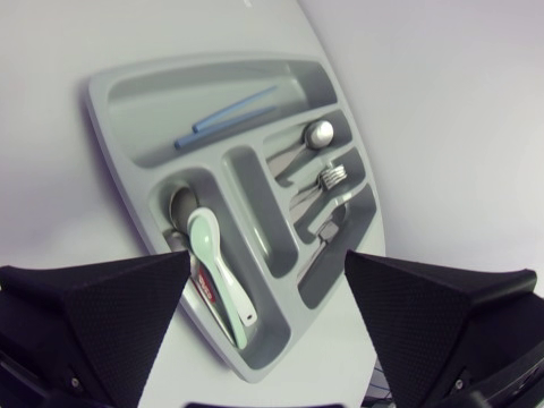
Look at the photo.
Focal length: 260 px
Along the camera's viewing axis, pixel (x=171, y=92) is twenty-one centimetres out.
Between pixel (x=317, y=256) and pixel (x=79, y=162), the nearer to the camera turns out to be pixel (x=79, y=162).
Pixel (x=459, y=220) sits fifty-six centimetres from the camera.
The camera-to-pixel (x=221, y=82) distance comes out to twenty-six centimetres.
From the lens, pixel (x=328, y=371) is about thirty-four centimetres away.
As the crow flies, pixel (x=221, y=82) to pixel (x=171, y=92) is seven centimetres.
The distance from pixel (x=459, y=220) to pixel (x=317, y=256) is forty-nine centimetres.
